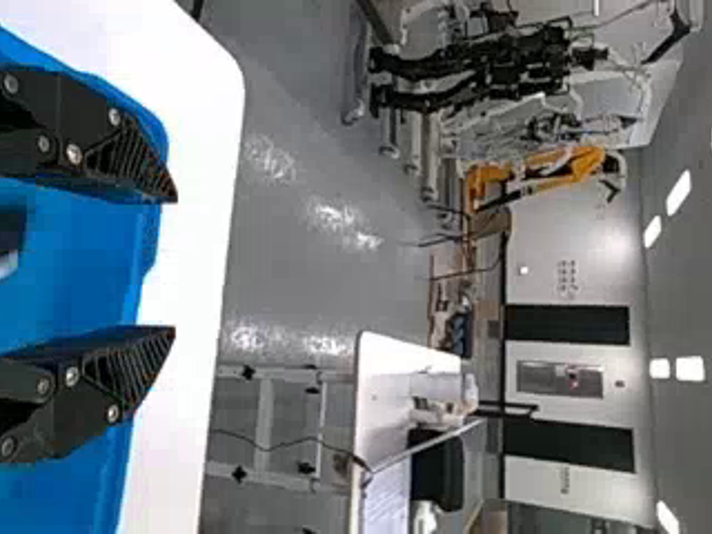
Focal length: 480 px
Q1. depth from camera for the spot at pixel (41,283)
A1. 33.8 cm.

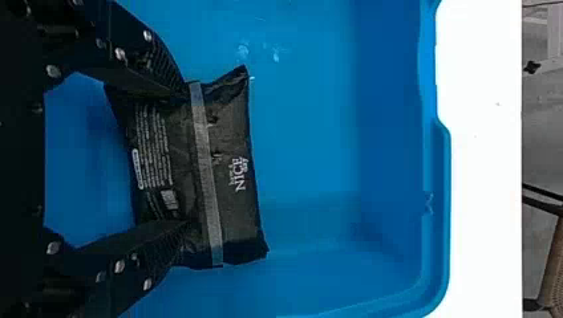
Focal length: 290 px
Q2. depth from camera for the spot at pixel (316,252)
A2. 22.5 cm.

